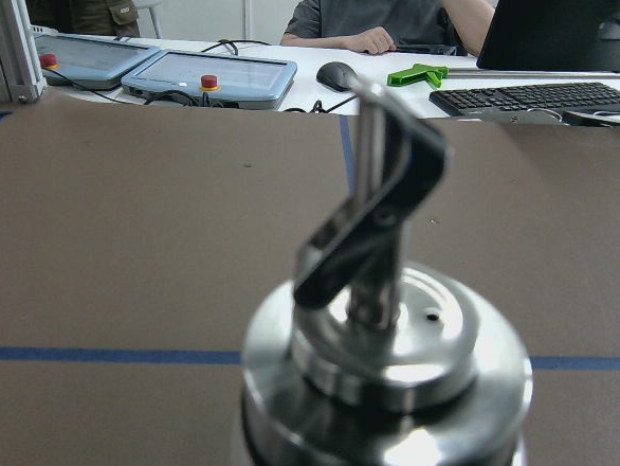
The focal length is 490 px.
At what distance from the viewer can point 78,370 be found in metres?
0.29

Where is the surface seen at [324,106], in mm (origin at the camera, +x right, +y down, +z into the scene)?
(27, -240, 925)

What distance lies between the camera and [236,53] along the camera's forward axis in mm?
1117

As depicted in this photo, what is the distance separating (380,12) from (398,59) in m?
0.22

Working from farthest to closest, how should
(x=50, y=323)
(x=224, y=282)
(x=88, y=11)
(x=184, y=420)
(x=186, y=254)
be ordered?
(x=88, y=11) > (x=186, y=254) > (x=224, y=282) > (x=50, y=323) > (x=184, y=420)

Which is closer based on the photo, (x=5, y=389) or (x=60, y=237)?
(x=5, y=389)

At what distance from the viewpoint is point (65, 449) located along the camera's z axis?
252 millimetres

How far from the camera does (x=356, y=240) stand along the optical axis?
13.8 centimetres

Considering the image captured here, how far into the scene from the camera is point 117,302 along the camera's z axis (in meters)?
0.34

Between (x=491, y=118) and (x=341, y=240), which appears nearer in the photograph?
(x=341, y=240)

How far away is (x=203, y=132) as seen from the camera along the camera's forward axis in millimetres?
567

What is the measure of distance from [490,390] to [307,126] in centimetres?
48.8

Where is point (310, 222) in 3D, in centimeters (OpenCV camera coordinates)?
(0.0, -0.9, 43.1)

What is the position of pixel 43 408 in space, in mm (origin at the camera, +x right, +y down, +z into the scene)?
(-145, 96, 270)

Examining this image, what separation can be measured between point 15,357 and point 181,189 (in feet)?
0.69

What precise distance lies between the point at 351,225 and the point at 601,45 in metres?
0.79

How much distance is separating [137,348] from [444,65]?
3.588 ft

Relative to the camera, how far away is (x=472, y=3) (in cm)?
122.6

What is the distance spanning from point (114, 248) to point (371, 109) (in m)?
0.31

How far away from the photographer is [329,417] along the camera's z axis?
0.14 meters

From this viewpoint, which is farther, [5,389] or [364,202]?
[5,389]

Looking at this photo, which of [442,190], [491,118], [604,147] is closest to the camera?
[442,190]

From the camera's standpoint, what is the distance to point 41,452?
0.25m
